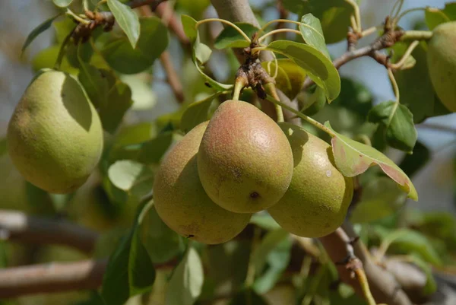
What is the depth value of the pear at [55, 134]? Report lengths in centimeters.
59.7 cm.
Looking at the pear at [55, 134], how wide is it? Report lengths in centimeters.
6.8 cm.
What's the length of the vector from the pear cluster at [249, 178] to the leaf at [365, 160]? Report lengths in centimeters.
8.4 cm.
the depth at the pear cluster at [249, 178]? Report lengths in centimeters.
50.0 cm.
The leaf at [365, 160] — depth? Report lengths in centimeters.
53.6 cm.
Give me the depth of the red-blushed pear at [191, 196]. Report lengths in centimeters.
52.7 cm.
